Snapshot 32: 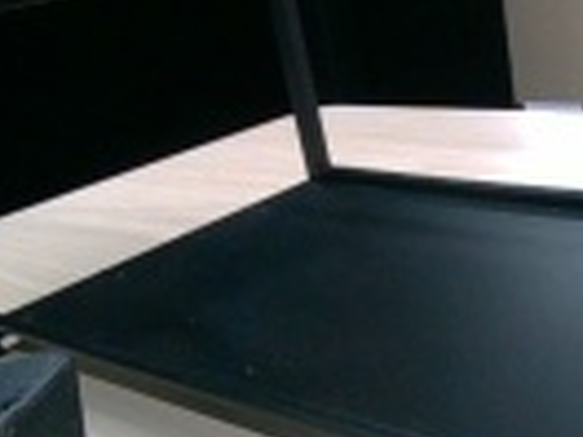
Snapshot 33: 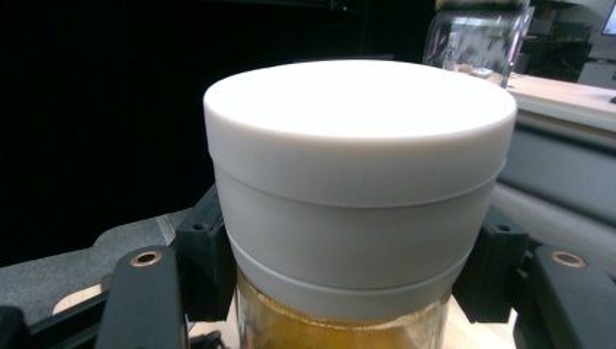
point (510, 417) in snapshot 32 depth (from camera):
0.27 m
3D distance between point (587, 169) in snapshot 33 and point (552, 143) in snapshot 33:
0.16 m
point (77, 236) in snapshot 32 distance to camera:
0.58 m
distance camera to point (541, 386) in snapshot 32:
0.28 m
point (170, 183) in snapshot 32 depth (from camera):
0.66 m
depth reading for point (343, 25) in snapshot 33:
1.46 m
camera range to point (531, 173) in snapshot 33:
1.46 m
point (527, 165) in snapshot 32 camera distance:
0.56 m
